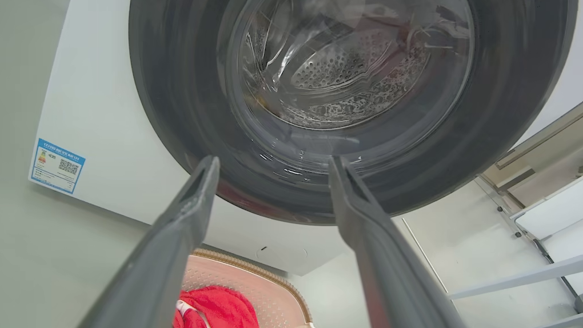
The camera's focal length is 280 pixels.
Question: how wide the blue label is? (in metres)
Answer: Approx. 0.087 m.

